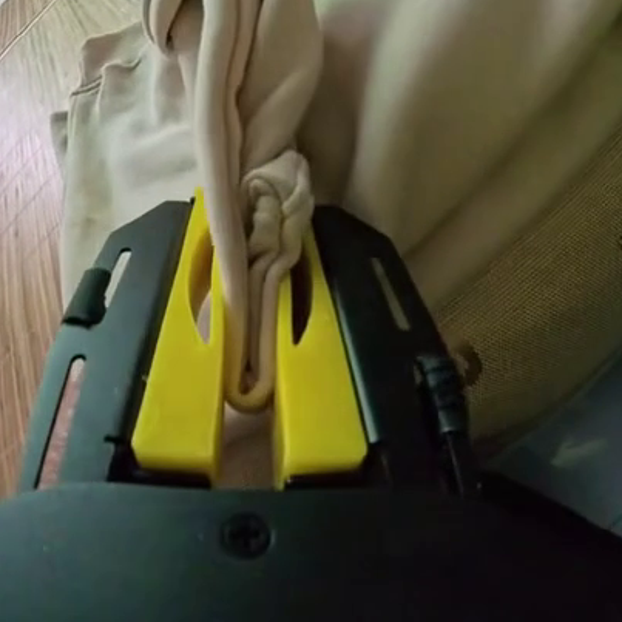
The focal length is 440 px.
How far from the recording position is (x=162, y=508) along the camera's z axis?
0.182ft

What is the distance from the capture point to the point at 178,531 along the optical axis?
0.054m

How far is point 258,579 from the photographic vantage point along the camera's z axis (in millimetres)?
52

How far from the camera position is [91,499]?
0.054 meters

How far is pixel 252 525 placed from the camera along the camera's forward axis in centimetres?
5.7

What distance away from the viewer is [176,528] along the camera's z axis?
5.4cm

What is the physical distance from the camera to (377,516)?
5.9 cm

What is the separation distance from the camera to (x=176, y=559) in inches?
2.03
